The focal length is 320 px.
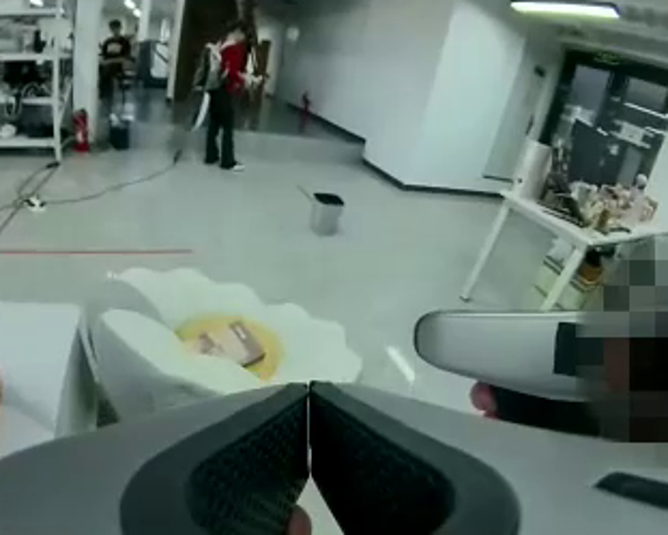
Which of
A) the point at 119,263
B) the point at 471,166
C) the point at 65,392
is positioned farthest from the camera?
the point at 471,166

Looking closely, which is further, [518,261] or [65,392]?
[518,261]

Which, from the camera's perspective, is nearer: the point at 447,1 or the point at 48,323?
the point at 48,323

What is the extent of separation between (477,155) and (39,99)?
5.174 metres

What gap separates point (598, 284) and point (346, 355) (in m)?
2.284

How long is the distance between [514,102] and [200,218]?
4.423m

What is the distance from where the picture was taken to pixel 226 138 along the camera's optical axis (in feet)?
10.140

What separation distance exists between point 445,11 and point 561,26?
2160 millimetres

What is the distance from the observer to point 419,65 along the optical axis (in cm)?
351.1

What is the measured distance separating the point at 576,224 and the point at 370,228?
1.589 metres

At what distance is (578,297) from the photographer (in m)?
2.281

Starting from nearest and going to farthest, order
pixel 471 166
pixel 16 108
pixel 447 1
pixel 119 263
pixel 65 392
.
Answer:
pixel 65 392, pixel 119 263, pixel 16 108, pixel 447 1, pixel 471 166

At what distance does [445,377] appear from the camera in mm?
1540

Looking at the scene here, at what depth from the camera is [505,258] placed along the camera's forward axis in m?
2.877

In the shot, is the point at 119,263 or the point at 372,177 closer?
the point at 119,263

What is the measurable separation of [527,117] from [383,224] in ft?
11.032

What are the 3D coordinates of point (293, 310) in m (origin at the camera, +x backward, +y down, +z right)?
(-1.292, 0.172, -0.160)

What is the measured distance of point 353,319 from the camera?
1.743 meters

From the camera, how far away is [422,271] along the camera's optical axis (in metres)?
2.365

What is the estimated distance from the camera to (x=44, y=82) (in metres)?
2.137

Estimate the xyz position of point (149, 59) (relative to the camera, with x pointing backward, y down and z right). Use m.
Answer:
(-5.538, -4.405, -3.936)

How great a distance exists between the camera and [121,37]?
11.904ft

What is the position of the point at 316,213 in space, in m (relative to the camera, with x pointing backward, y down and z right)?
(-2.396, -0.396, -0.126)
